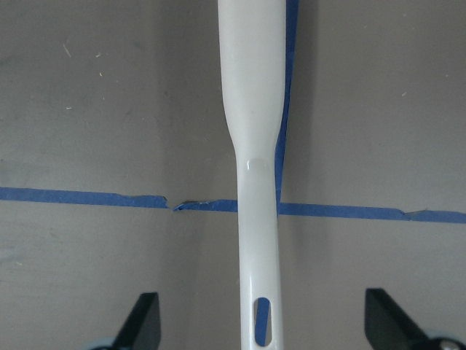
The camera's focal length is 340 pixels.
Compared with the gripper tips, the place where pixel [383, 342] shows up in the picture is lower.
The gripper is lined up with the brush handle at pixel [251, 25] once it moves 0 cm to the left and 14 cm up.
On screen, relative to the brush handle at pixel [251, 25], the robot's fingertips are lower.
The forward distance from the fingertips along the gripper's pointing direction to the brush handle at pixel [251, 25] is 5 cm.
